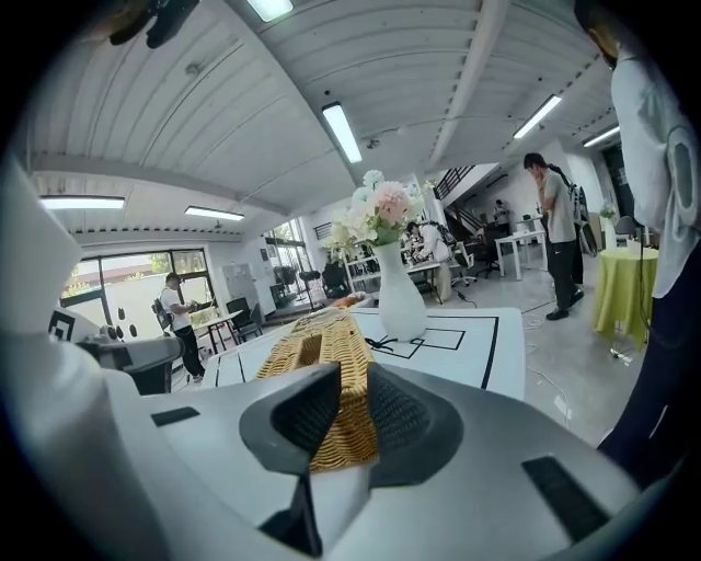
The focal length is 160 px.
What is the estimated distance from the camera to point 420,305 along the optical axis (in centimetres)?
31.8

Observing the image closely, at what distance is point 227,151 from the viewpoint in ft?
5.05

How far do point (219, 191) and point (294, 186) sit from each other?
4.772ft

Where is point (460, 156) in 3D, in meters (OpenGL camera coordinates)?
(2.469, 2.865, -2.879)

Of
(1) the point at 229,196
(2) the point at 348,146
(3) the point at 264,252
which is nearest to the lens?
(2) the point at 348,146

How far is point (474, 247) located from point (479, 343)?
13.595 ft

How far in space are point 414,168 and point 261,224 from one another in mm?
4152

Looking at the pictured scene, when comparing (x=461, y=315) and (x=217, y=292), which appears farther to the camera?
(x=217, y=292)

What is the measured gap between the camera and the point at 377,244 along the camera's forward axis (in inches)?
12.16

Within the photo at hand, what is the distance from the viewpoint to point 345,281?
4019 mm

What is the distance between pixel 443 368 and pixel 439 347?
61mm

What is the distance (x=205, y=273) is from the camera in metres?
3.48

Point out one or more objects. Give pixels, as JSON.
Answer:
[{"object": "lid", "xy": [329, 362]}]

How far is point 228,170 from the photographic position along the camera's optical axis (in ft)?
6.14

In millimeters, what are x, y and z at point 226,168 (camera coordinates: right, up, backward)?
(-1886, 1665, -1810)

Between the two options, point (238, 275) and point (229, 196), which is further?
point (238, 275)

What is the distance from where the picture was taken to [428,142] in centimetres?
251.8

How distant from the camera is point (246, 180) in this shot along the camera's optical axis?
7.556ft
